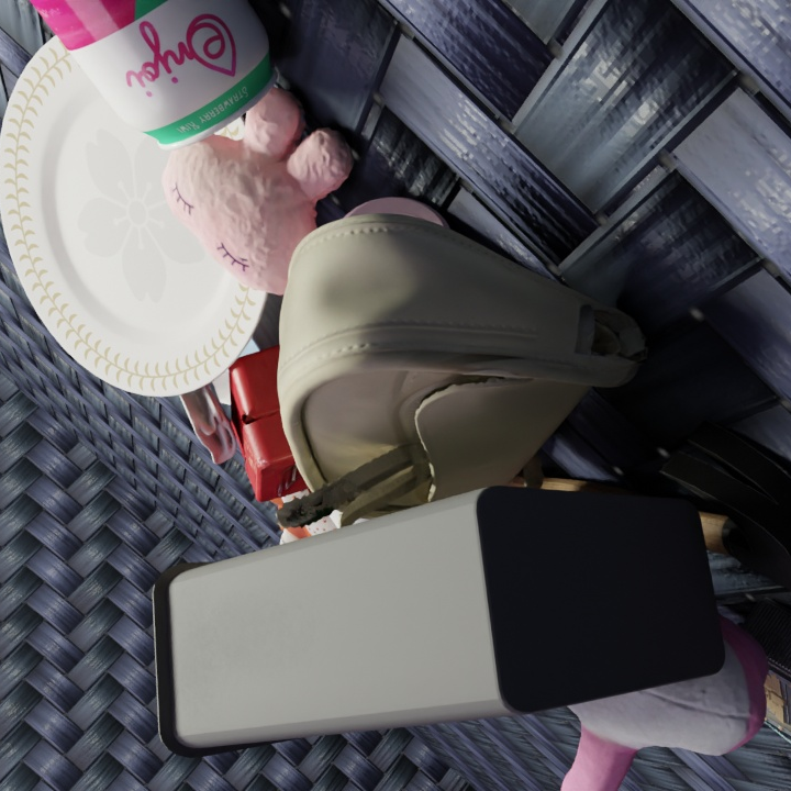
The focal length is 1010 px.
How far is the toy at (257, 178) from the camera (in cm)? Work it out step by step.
Edge pixels: (335, 131), (222, 266)
Real size ≈ 10.0 cm
Size in pixels = √((335 - 222)² + (266 - 131)²) = 176 px
Distance = focal length × real size / size in pixels = 1010 × 10.0 / 176 = 57.4 cm
